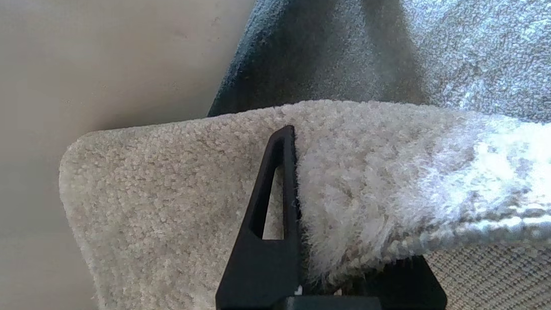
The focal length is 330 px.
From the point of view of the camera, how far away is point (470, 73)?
307mm

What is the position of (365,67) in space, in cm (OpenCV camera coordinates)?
(10.9, -10.5, 38.1)

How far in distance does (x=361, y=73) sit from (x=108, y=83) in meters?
0.277

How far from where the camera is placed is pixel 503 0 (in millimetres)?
290

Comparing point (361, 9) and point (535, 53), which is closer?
point (535, 53)

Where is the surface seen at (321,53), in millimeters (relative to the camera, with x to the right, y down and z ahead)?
(63, -135, 426)

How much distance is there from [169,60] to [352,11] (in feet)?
0.872

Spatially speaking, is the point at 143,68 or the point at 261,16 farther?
the point at 261,16

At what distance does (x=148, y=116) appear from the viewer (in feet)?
0.829

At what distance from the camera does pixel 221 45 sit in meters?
0.241

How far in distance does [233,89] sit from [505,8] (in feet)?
1.249

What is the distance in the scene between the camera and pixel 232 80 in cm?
52.9

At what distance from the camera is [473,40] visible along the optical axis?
307 millimetres

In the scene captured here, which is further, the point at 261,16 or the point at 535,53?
the point at 261,16

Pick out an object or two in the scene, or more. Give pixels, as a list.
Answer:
- woven backing (518, 281)

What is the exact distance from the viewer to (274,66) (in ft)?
1.573

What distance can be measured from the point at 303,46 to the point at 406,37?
143 millimetres

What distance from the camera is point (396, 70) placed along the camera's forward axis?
14.04 inches
